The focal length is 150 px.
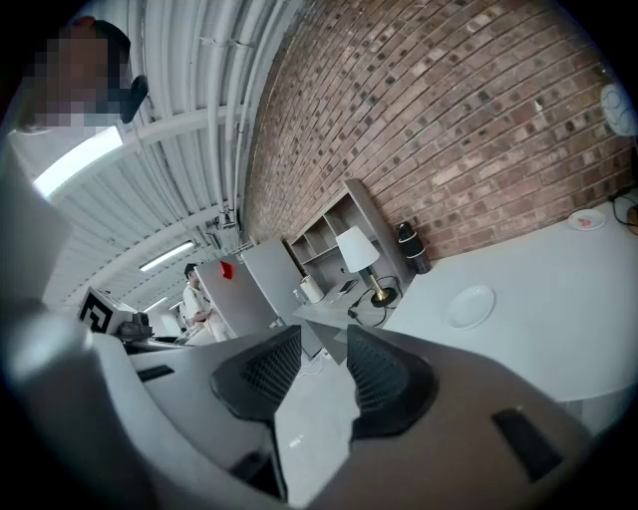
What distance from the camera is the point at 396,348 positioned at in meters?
0.069

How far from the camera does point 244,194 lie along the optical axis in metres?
1.648

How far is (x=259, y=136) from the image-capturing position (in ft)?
3.596

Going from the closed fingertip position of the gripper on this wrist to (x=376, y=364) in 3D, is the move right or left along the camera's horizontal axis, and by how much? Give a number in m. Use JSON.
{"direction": "right", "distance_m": 0.038}

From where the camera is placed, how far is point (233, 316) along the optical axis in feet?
4.280

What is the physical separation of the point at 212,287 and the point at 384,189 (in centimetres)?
159.9

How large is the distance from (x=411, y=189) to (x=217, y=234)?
3.861 meters

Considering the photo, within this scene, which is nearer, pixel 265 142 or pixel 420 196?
pixel 420 196

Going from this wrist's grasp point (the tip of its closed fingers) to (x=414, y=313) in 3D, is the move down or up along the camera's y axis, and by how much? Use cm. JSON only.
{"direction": "down", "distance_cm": 15.4}

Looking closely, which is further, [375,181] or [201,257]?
[201,257]

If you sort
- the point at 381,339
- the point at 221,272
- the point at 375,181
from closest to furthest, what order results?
the point at 381,339 < the point at 375,181 < the point at 221,272

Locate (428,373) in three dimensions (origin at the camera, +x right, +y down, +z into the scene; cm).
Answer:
(4.5, 5.2, 4.6)

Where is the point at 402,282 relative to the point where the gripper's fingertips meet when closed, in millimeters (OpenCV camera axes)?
(404, 101, 596)

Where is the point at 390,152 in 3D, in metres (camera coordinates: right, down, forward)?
(0.321, -0.476, 0.615)

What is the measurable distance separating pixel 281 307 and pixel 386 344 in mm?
1667

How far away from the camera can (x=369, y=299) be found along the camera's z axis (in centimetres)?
72.7

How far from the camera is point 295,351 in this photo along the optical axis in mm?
99

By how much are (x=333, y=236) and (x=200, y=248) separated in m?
4.141

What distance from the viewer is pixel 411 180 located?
24.24 inches

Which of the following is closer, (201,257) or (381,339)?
(381,339)

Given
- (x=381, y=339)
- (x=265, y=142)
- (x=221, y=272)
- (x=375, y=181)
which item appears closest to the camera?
(x=381, y=339)

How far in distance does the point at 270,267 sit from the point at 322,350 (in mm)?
1086

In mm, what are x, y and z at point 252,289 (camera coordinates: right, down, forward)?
(-777, 414, 1552)

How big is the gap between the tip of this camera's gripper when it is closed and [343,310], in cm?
71.4

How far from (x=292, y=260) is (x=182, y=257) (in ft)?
12.569

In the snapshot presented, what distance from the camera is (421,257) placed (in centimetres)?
60.7

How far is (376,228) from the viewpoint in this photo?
28.92 inches
